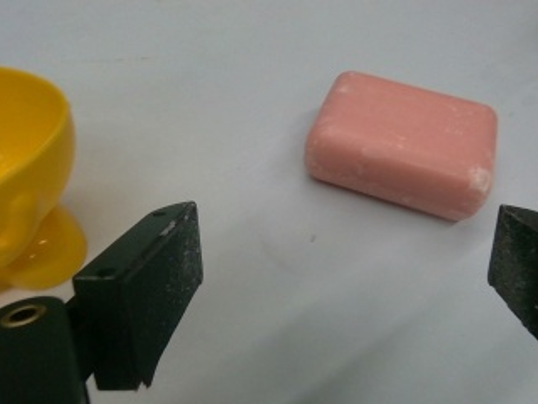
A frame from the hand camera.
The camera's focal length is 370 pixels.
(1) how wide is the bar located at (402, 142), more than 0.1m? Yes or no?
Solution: No.
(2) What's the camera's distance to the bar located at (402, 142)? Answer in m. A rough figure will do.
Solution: 0.15m.
